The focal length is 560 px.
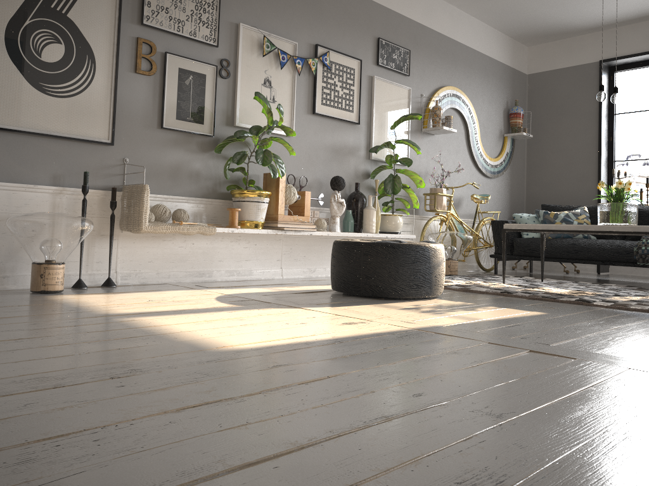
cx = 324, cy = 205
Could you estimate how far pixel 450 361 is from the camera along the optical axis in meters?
1.73

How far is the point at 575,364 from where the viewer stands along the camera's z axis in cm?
175

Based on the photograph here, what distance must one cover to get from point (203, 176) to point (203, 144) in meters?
0.23

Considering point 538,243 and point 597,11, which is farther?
point 597,11

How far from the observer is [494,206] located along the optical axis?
22.8 ft

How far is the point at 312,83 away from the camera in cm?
481

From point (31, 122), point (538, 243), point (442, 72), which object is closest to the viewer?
point (31, 122)

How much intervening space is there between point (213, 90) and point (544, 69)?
201 inches

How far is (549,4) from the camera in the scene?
6198mm

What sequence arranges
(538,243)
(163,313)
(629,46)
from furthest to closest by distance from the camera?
(629,46) > (538,243) > (163,313)

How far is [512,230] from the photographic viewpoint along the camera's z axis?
446 centimetres

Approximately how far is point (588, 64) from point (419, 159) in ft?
9.47

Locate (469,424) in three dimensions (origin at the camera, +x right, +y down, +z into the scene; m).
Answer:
(0.30, 0.45, 1.15)

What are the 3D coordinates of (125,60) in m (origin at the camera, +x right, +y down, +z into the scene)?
(-1.29, -0.94, 3.65)

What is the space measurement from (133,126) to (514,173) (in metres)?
5.22

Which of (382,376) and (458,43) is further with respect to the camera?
(458,43)

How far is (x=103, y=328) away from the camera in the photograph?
206cm

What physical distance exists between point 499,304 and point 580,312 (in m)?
0.44

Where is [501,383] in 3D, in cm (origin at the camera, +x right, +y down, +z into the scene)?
(47, 48, 149)

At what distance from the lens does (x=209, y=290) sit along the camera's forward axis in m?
3.46

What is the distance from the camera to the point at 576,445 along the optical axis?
106 cm

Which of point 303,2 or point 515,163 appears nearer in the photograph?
point 303,2

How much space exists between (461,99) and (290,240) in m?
2.96
